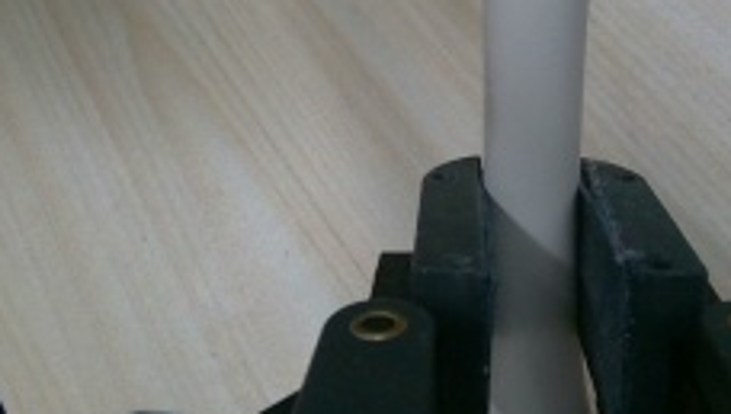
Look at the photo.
the spot at column 373, row 110 vs the pale shaft located at column 533, row 30 farther: The spot at column 373, row 110.
the spot at column 540, row 88 distance to camera: 0.080 meters.
the spot at column 299, row 274 z-depth: 0.148 meters.
depth at the spot at column 338, row 30: 0.161 meters.
estimated depth of the spot at column 283, row 277: 0.149 meters.
the spot at column 444, row 97 depth (from camera): 0.149 meters.
